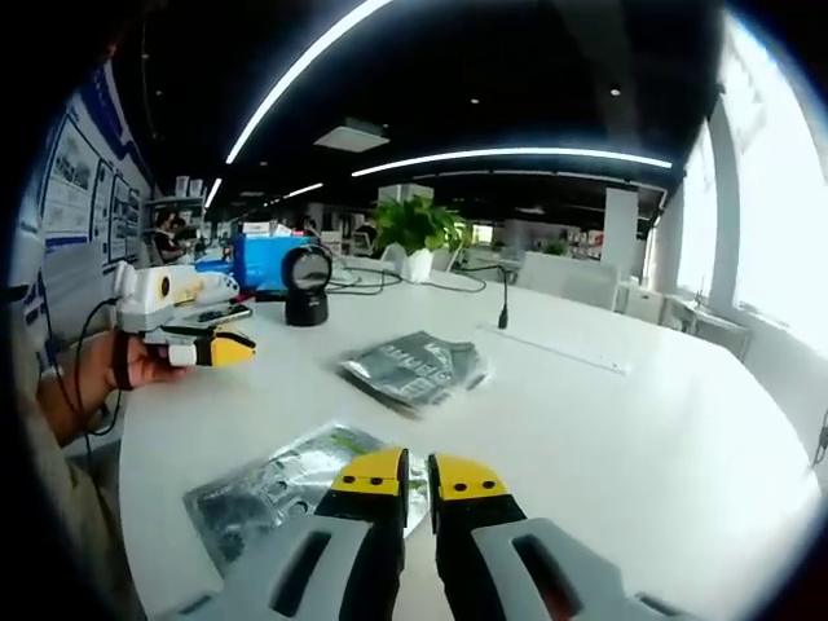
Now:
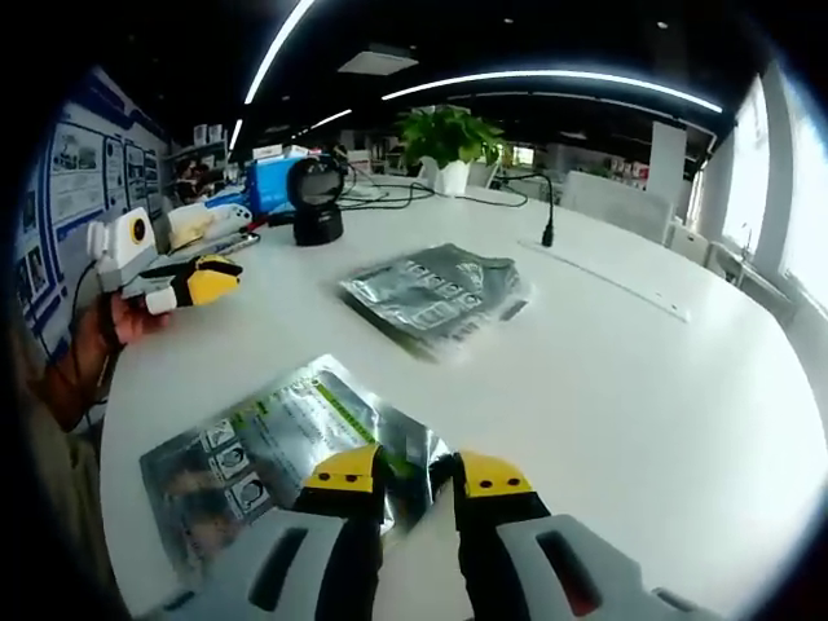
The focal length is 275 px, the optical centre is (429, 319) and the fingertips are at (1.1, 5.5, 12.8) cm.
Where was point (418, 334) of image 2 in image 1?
[406, 401]
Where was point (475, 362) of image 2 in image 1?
[451, 421]
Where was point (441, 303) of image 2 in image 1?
[421, 379]
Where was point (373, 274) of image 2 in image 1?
[363, 356]
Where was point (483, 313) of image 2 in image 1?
[453, 385]
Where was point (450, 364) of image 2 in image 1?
[433, 422]
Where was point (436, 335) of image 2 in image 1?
[419, 402]
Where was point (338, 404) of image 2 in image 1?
[355, 450]
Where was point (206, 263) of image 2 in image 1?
[223, 333]
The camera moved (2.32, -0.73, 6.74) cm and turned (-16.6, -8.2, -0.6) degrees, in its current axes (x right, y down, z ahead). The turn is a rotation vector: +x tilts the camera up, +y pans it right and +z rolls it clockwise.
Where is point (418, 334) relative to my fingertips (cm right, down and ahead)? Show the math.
In image 1: (406, 401)
Lens distortion: small
Without the rotation = (406, 401) rotated by (16.6, 8.2, 0.6) degrees = (445, 319)
Shift in x = 445 − 418 = 27 px
Pixels from centre = 445 − 429 = 16 px
Depth = (focal length × move right − pixels from centre × move ahead) ÷ shift = (275 × 2.32 − 16 × 6.74) ÷ 27 = (638 − 107.84) ÷ 27 = 530.16 ÷ 27 = 19.6 cm
Right of the camera = (x − centre x) × depth ÷ focal length = (418 − 429) × 19.6 ÷ 275 = -0.8 cm
Down from the camera = (y − centre y) × depth ÷ focal length = (334 − 319) × 19.6 ÷ 275 = 1.1 cm
From the fingertips = (right, down, depth) − fingertips = (-0.8, 1.1, 19.6) − (1.1, 5.5, 12.8) = (-1.9, -4.4, 6.8) cm
Between the fingers? no
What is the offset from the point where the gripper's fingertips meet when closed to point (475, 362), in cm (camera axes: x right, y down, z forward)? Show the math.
In image 1: (451, 421)
Lens distortion: too large to triangulate
Estimated depth ≈ 18.1 cm
Right of the camera = (x − centre x) × depth ÷ focal length = (475 − 429) × 18.1 ÷ 275 = 3.0 cm
Down from the camera = (y − centre y) × depth ÷ focal length = (362 − 319) × 18.1 ÷ 275 = 2.8 cm
From the fingertips = (right, down, depth) − fingertips = (3.0, 2.8, 18.1) − (1.1, 5.5, 12.8) = (1.9, -2.7, 5.3) cm
Between the fingers? no
